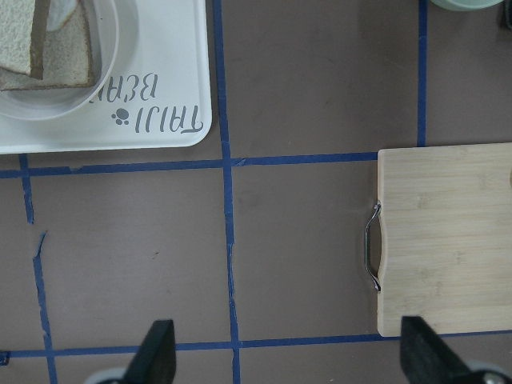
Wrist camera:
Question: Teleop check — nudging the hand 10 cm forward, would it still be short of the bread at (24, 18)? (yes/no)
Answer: Yes

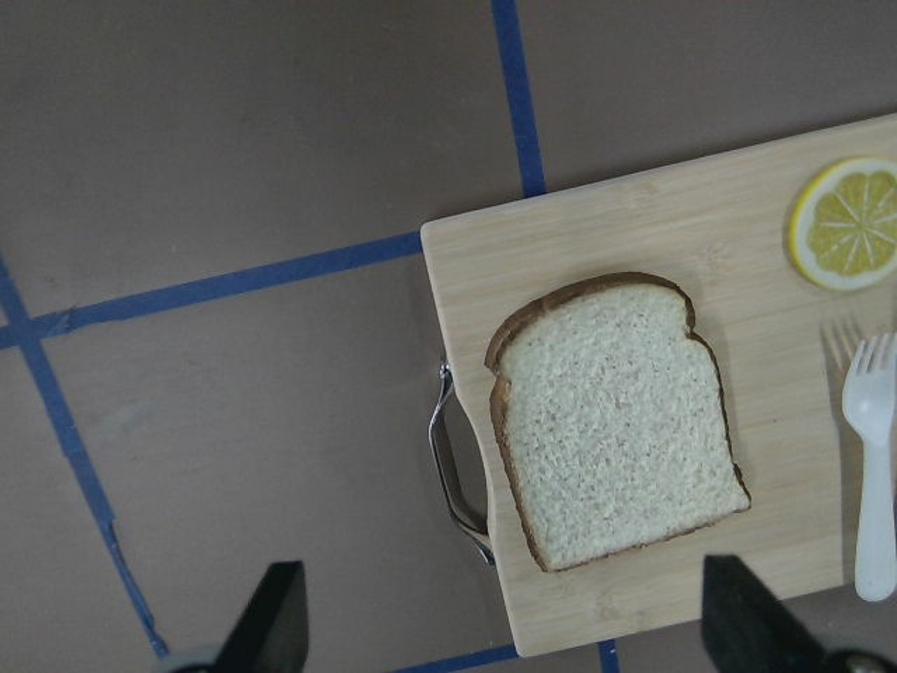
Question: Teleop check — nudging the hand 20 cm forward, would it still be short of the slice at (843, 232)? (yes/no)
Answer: No

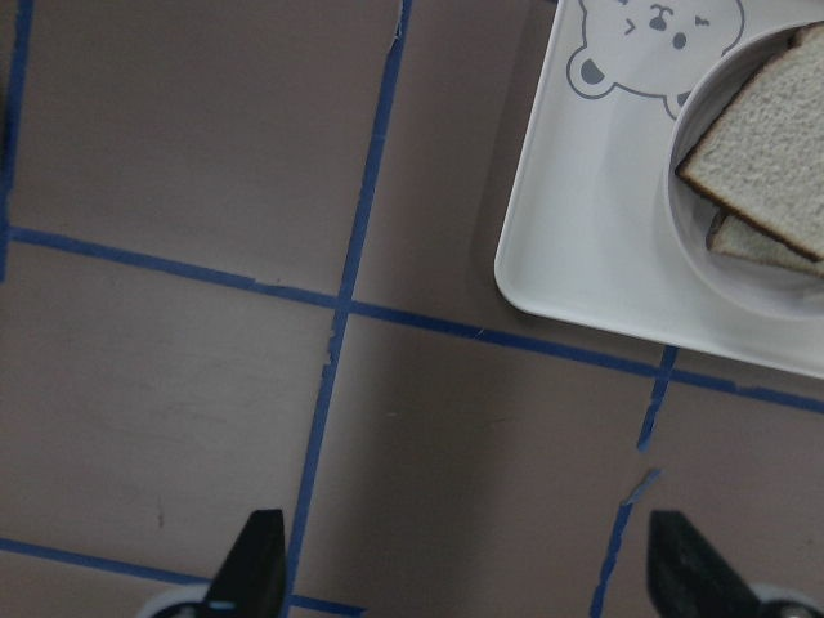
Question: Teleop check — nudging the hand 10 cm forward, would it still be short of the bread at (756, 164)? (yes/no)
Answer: Yes

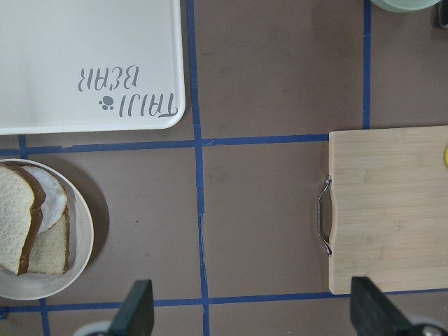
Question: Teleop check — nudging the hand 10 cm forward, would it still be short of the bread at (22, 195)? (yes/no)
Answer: Yes

